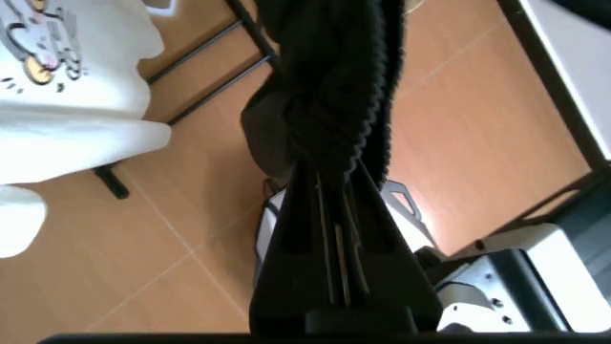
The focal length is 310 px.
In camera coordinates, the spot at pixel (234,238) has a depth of 3.9 ft.
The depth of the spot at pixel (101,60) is 1.9 ft.
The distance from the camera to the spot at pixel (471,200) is 4.4 ft.
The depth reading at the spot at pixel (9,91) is 1.2 ft.
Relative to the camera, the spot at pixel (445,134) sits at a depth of 4.3 ft.
